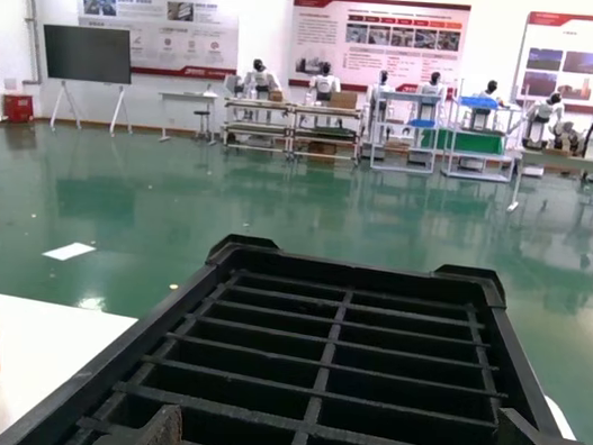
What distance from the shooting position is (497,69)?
18.538 ft

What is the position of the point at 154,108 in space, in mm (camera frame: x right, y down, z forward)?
(-2070, -1668, 6534)

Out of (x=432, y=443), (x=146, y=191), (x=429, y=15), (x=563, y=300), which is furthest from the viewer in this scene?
(x=429, y=15)

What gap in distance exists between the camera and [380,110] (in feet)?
19.118

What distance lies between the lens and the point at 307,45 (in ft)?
19.838

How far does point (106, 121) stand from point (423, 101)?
4597mm

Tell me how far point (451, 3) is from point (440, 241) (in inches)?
149.06

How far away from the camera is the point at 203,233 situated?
10.545 ft

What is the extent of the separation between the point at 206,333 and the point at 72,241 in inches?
110.00

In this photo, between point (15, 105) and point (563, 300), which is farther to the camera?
point (15, 105)

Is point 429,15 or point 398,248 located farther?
point 429,15

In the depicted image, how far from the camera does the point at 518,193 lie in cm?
515.1

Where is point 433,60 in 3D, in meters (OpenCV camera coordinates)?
(1.818, -2.152, 5.791)

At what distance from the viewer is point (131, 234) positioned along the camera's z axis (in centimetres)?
308.1

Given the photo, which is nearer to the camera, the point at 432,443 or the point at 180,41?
the point at 432,443

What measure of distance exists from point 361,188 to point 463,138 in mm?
1597

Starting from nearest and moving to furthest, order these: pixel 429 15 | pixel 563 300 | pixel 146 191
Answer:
pixel 563 300 → pixel 146 191 → pixel 429 15

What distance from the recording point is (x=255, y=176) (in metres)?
5.009

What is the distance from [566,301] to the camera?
2.611 meters

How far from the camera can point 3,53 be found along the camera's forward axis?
20.067 feet

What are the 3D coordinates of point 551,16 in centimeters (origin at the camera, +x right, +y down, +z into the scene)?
(317.1, -256.5, 535.4)

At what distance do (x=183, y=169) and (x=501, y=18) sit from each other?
4.396m

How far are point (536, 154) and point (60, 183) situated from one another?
436.8 centimetres
